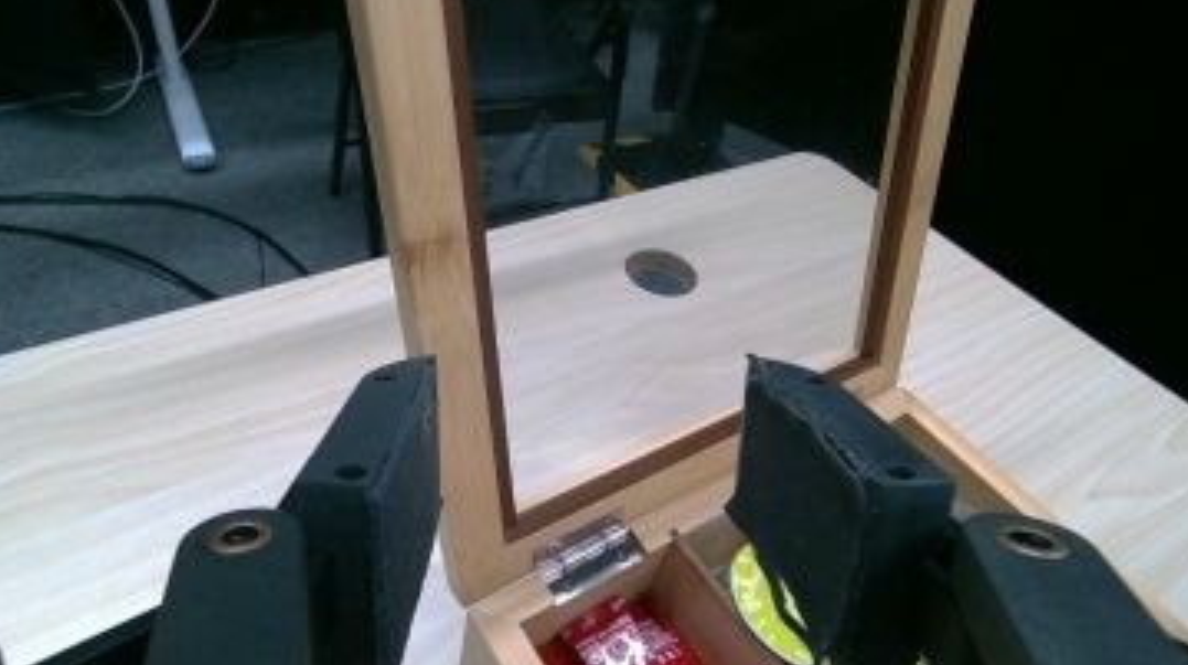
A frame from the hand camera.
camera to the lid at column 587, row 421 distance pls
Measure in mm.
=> 241 mm
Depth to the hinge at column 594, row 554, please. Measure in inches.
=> 9.9 in
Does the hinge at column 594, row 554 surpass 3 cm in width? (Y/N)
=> N
